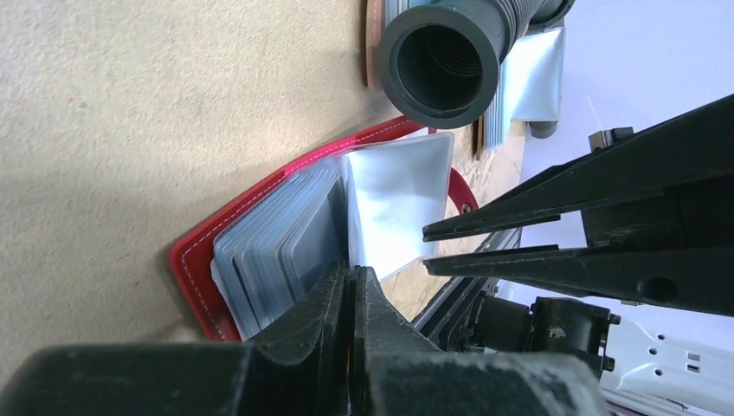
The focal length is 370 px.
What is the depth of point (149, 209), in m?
0.113
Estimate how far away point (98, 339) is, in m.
0.107
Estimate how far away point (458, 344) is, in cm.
41.5
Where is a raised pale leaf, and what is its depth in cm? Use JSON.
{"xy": [394, 195], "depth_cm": 19.5}
